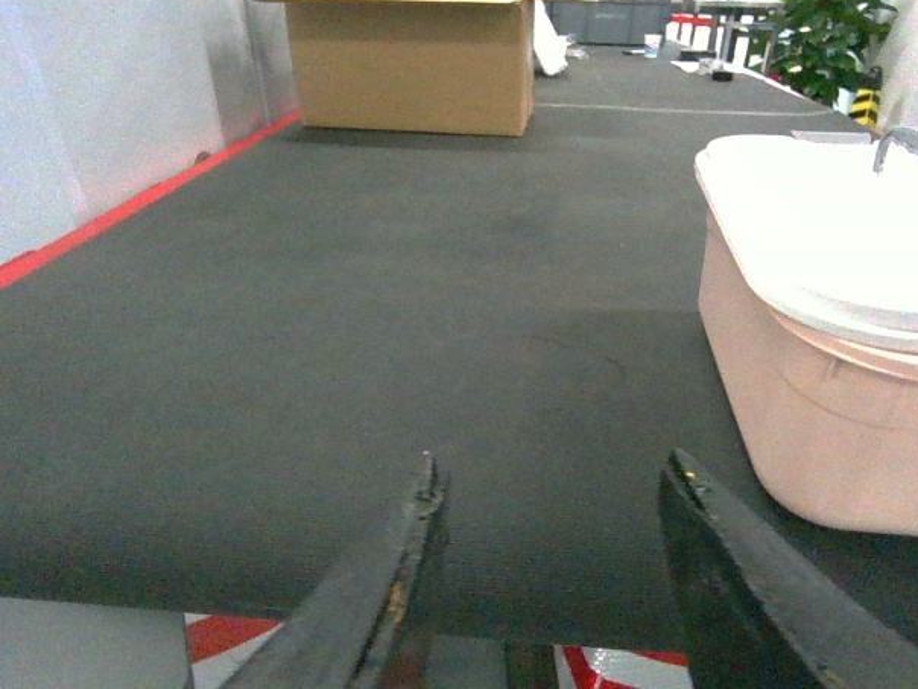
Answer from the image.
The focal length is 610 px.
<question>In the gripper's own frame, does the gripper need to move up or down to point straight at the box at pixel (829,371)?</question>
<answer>down</answer>
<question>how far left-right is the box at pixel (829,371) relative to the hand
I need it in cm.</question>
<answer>right 15.7 centimetres</answer>
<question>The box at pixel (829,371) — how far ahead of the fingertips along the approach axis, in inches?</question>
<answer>6.8 inches</answer>
